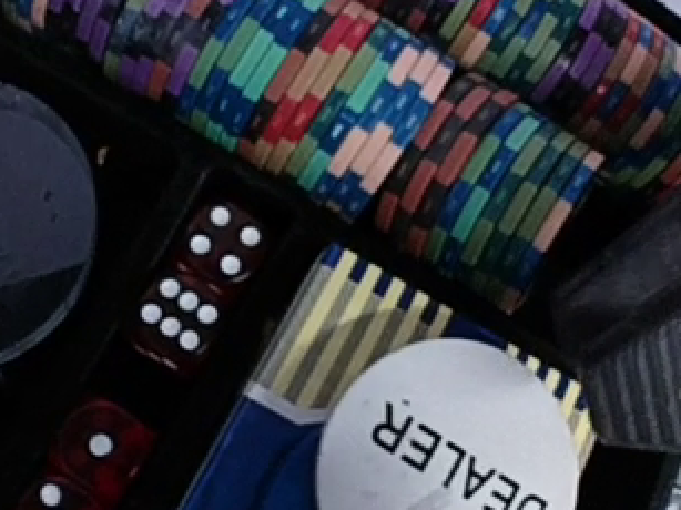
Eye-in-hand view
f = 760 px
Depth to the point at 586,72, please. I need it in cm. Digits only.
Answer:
15.2
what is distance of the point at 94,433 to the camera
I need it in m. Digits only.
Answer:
0.126
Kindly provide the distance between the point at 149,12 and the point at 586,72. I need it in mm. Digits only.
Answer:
90
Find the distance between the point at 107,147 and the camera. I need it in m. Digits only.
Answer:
0.153
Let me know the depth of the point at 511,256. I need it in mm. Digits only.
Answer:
139
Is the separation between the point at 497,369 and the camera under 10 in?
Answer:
Yep.
